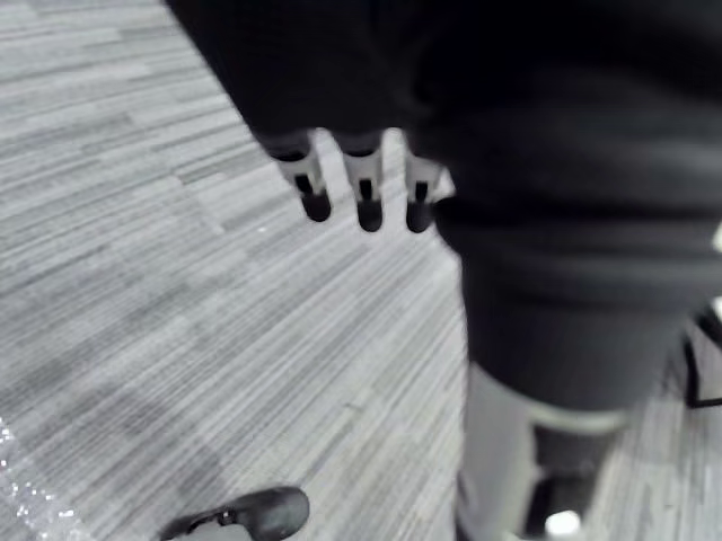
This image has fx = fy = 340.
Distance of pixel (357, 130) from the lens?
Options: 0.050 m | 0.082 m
0.082 m

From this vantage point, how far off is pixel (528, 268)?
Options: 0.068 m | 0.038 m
0.068 m

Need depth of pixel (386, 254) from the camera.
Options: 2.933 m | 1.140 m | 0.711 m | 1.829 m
0.711 m

